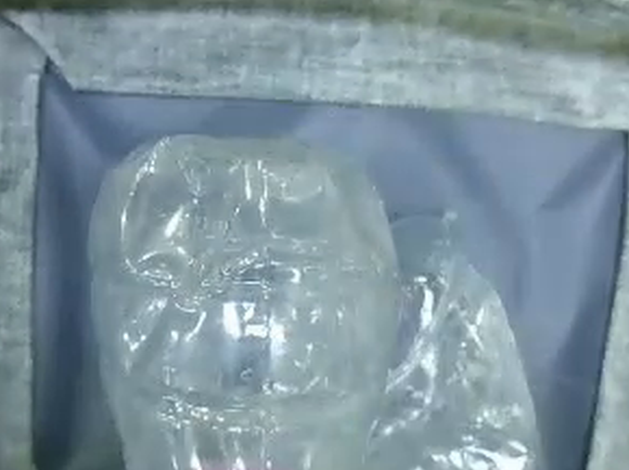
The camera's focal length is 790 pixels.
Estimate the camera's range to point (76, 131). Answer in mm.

Estimated at 247 mm.

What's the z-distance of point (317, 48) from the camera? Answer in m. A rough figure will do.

0.25 m from the camera.

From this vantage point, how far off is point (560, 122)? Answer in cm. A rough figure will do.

27 cm, roughly.

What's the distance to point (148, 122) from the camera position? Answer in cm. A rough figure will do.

It's roughly 25 cm from the lens.

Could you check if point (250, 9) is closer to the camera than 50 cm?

yes

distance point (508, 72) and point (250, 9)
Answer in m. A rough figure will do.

About 0.09 m.

